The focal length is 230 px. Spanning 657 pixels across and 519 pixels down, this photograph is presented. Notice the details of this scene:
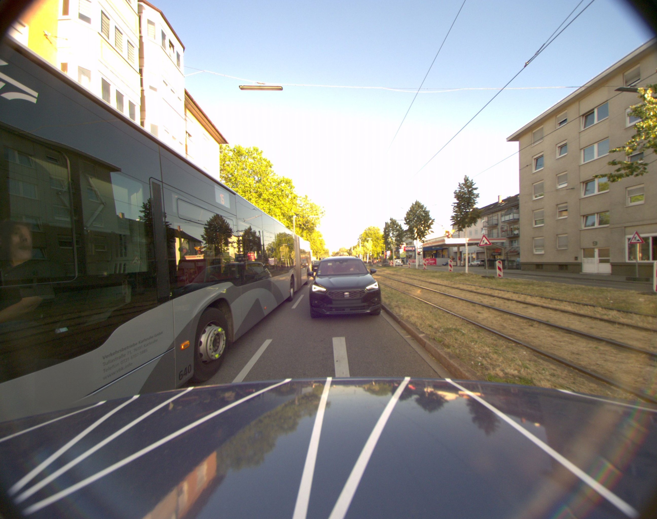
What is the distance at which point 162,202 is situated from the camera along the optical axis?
228cm

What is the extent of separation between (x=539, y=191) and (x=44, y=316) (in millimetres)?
31459

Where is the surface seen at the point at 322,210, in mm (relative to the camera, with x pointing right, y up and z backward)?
(-1638, 11189, -50045)

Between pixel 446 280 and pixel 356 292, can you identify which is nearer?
pixel 356 292

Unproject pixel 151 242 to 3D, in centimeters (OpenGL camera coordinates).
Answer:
(-164, 18, -212)

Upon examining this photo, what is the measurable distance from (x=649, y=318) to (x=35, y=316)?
10.5 meters

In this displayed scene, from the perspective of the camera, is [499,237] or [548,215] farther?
[499,237]

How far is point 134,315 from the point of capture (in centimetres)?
188

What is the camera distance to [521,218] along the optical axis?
24532 millimetres

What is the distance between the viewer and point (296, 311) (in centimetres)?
767

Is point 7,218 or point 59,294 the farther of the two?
point 59,294

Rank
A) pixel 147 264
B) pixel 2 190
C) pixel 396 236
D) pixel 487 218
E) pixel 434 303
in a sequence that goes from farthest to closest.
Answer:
pixel 487 218, pixel 396 236, pixel 434 303, pixel 147 264, pixel 2 190

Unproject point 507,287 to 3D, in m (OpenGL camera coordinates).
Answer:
(9.00, -1.30, -11.70)

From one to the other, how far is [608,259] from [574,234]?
10.5 feet

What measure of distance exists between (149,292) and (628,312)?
10715mm

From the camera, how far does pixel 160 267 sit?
222cm

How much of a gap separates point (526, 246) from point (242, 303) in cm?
2969

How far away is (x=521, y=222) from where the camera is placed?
24.6 m

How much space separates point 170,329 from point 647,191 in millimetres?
25877

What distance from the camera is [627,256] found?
1600cm

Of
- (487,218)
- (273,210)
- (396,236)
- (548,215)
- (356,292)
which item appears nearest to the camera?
(356,292)

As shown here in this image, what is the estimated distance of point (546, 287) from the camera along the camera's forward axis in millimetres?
11012

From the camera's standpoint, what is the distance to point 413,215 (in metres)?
27.2
